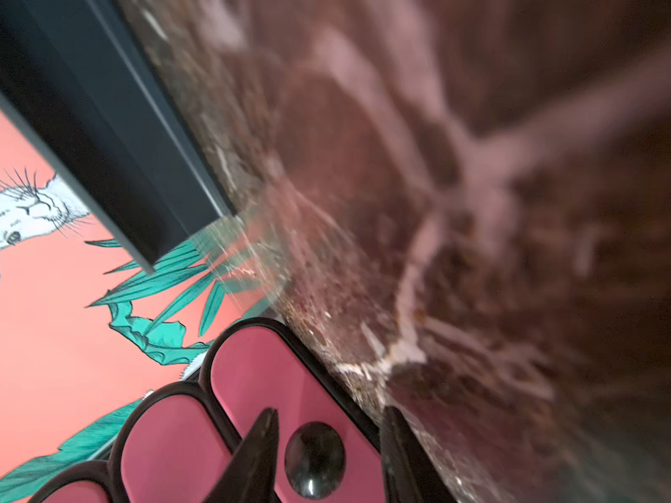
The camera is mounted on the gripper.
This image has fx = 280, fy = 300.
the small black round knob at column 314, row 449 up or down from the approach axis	down
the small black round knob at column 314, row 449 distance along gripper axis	1.9 cm
